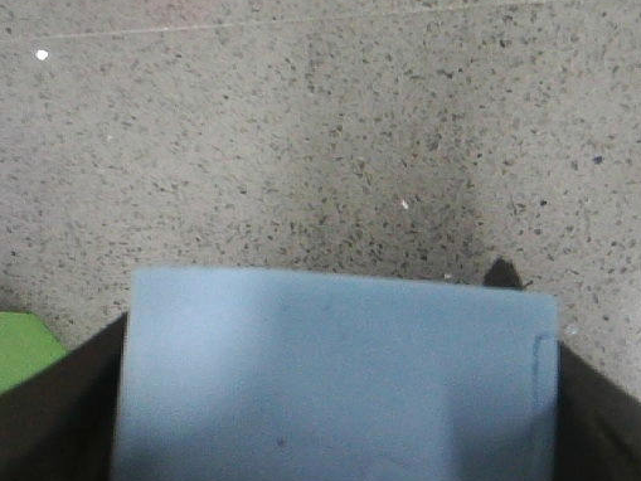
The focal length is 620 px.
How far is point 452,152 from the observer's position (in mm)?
228

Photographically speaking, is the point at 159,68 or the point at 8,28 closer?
the point at 159,68

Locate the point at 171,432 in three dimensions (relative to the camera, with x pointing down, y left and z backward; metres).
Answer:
(0.025, 0.019, -0.084)

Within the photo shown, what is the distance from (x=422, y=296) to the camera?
0.276ft

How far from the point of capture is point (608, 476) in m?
0.075

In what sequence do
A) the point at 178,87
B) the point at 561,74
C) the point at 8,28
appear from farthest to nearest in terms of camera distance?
the point at 8,28, the point at 178,87, the point at 561,74

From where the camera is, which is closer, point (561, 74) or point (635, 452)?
point (635, 452)

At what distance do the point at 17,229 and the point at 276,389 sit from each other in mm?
253

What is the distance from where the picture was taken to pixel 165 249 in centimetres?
26.5

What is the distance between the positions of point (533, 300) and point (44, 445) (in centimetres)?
6.3

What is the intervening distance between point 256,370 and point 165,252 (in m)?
0.190

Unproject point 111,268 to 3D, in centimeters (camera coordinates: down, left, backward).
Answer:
(1.2, 9.0, -27.3)

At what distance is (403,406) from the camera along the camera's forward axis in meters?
0.083

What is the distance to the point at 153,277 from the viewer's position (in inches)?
3.39

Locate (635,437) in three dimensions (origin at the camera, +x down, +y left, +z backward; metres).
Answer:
(0.023, -0.037, -0.073)

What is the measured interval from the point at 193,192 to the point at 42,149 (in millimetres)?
88

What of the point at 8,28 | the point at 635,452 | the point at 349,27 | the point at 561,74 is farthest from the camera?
the point at 8,28

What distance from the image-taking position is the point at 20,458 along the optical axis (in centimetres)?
6.7

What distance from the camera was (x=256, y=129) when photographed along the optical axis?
260 mm

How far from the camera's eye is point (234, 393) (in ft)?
0.275

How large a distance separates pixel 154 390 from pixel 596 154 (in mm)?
179

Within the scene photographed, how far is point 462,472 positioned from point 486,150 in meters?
0.160
